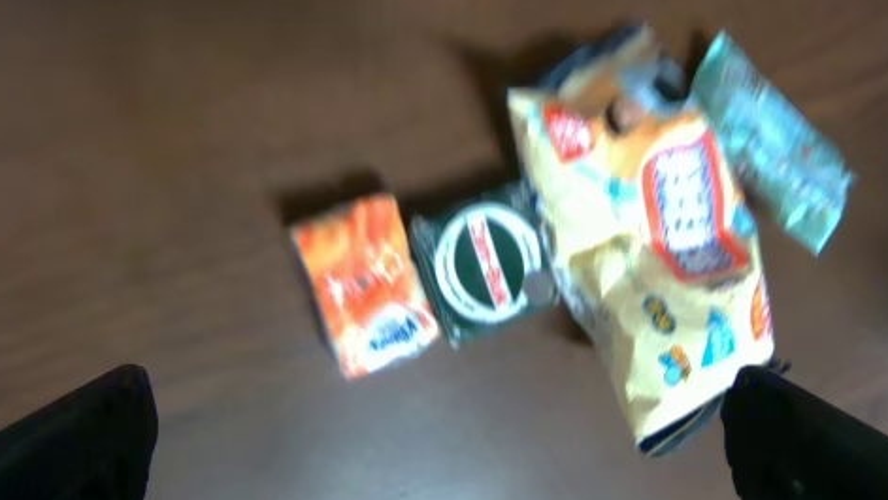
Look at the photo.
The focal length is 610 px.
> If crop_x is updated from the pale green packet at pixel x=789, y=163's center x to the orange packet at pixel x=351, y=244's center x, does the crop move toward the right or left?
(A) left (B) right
(A)
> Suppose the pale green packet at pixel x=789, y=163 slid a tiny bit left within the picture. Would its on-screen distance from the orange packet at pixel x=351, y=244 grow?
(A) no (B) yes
(A)
